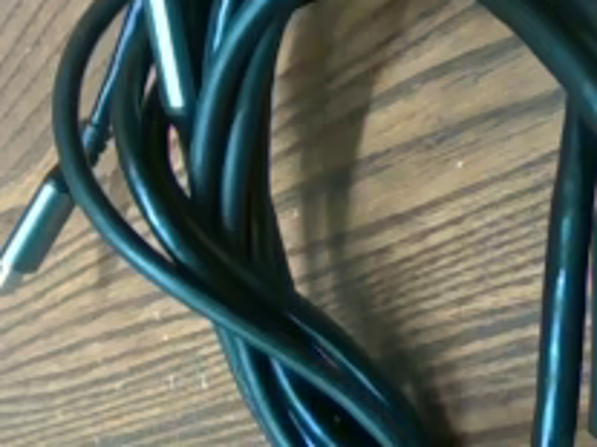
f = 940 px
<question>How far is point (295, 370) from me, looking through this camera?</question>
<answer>144 mm</answer>
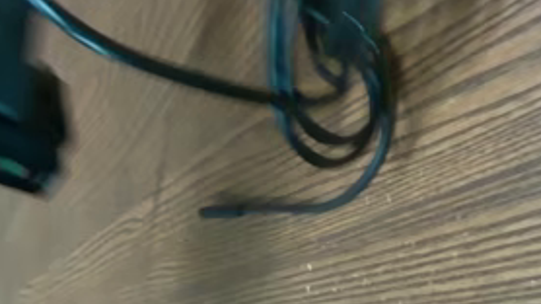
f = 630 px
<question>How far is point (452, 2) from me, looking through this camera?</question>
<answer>225 mm</answer>
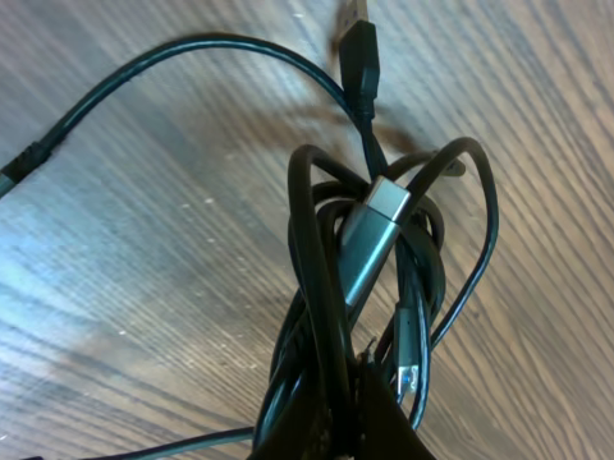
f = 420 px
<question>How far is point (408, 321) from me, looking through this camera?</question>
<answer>131 mm</answer>
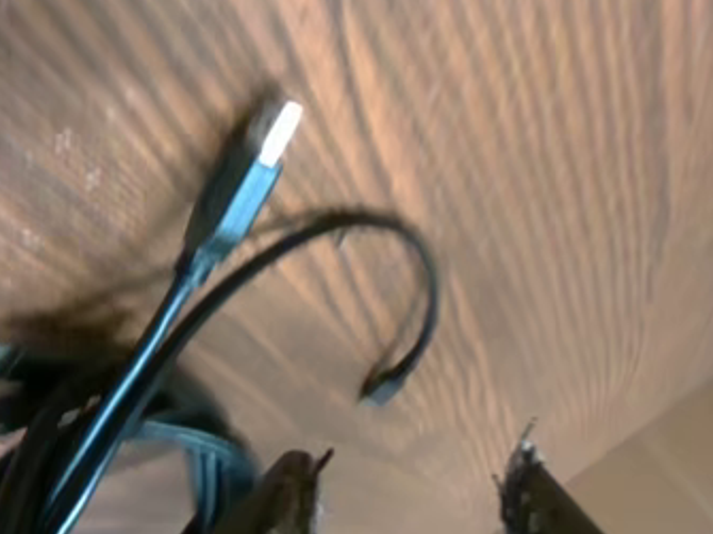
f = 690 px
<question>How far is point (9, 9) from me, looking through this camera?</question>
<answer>119 mm</answer>
